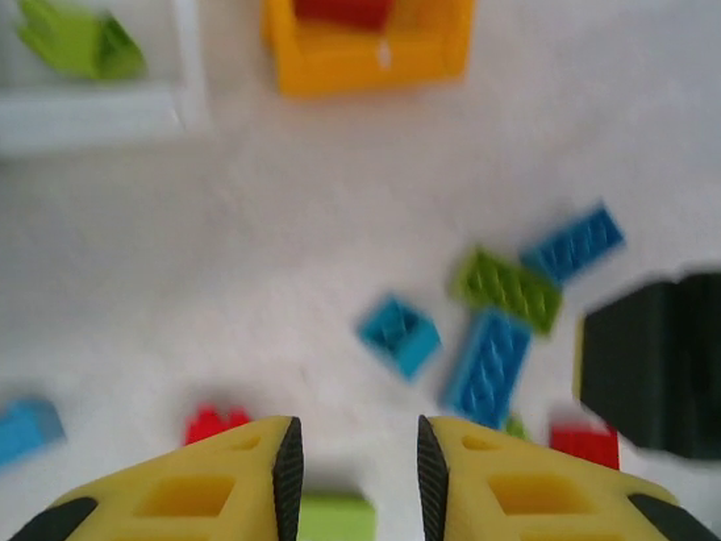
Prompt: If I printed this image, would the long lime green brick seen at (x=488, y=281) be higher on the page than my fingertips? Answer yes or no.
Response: yes

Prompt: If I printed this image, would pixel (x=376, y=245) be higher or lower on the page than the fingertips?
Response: higher

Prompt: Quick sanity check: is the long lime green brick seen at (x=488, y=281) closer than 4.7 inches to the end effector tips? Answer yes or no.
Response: no

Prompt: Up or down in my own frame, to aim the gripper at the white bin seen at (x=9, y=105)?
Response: up

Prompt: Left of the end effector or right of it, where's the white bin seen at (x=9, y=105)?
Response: left

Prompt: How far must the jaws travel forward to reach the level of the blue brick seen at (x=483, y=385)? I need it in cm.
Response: 15.8 centimetres

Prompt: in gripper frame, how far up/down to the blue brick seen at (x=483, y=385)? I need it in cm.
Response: down 12.3 centimetres

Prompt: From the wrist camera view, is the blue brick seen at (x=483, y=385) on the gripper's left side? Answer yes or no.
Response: no

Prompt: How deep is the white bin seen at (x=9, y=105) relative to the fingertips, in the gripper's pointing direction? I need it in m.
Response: 0.182 metres

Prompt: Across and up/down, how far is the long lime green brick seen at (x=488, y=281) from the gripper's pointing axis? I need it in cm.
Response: right 7.8 centimetres; down 8.0 centimetres

